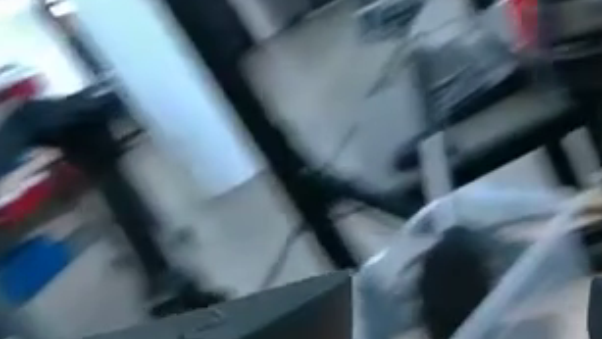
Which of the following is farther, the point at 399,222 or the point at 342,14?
the point at 342,14

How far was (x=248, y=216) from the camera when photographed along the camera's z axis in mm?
4100

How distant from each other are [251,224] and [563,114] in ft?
10.35

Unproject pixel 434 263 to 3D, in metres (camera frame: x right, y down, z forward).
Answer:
(0.130, 0.091, 0.605)

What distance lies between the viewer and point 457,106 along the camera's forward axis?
1.05m

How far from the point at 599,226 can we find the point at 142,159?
14.847 feet

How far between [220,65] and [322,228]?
0.20 m

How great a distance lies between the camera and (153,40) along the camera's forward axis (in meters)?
4.33

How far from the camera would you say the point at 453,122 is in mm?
1050

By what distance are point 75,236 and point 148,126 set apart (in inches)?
33.30

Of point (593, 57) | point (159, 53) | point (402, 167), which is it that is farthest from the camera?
point (159, 53)

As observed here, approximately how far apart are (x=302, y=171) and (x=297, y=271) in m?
2.43

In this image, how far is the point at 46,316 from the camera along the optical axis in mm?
4171

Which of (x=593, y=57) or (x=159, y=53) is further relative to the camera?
(x=159, y=53)

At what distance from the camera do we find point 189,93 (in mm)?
4450

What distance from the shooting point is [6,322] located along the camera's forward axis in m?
3.32

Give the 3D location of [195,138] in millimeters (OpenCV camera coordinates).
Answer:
(-693, -208, 4524)

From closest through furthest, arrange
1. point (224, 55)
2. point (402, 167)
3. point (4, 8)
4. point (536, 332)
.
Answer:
point (536, 332) < point (224, 55) < point (402, 167) < point (4, 8)

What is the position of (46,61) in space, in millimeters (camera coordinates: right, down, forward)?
(-1810, -776, 5032)

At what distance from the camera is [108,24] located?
4250 mm

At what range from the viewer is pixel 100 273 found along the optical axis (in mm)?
4291

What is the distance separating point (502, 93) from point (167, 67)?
11.782 ft

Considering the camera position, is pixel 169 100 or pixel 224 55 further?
pixel 169 100
